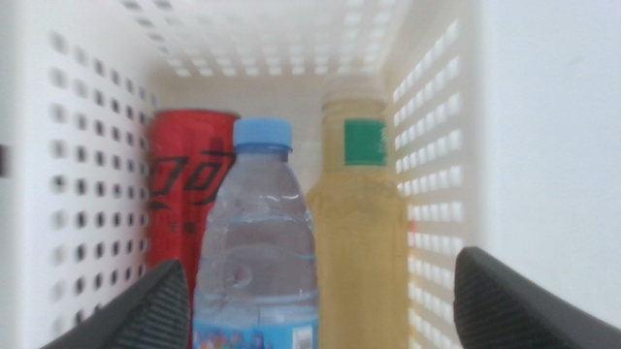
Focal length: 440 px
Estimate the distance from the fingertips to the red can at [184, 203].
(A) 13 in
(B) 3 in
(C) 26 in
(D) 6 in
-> (D) 6 in
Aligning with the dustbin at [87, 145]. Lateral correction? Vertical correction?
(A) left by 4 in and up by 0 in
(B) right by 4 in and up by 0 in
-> (A) left by 4 in and up by 0 in
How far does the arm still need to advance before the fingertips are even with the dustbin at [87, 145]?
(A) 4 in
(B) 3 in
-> (A) 4 in
